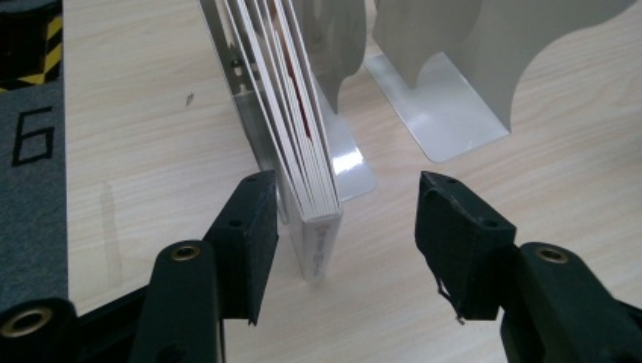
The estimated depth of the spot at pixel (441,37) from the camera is 23.7 cm.
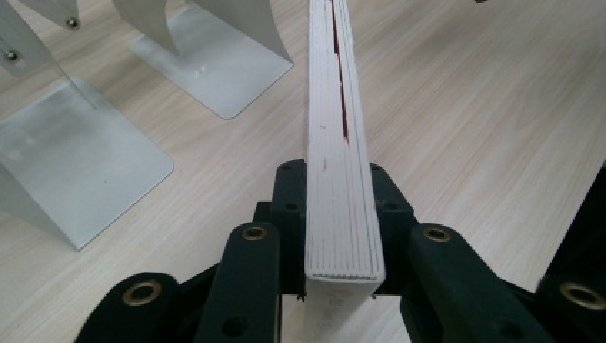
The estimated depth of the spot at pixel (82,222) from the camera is 21.2 cm.
